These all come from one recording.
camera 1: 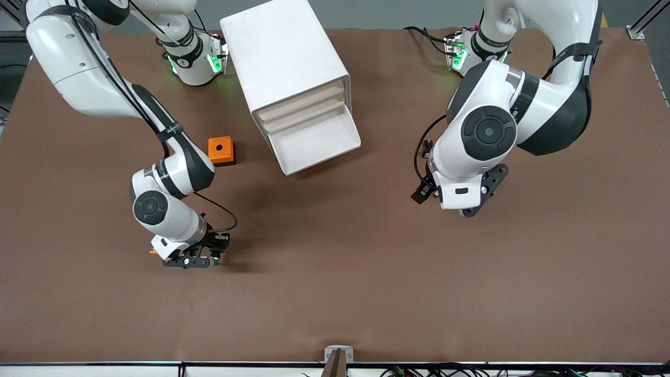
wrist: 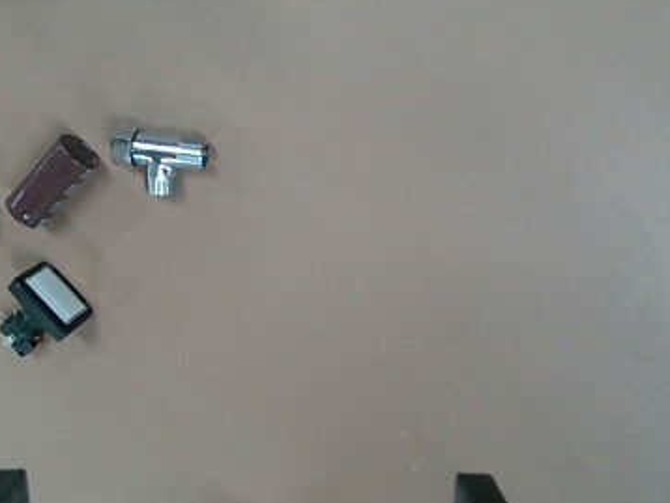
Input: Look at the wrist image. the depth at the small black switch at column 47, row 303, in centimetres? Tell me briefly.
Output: Depth: 46.2 cm.
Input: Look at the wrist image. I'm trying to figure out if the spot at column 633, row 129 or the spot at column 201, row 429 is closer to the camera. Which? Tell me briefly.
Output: Closer: the spot at column 633, row 129
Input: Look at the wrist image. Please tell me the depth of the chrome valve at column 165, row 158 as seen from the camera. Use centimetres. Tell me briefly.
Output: Estimated at 43.6 cm.
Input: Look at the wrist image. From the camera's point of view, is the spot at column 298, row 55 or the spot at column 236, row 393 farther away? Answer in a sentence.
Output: The spot at column 236, row 393 sits farther back.
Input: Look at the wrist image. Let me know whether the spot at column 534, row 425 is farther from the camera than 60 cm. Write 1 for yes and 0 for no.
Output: 0
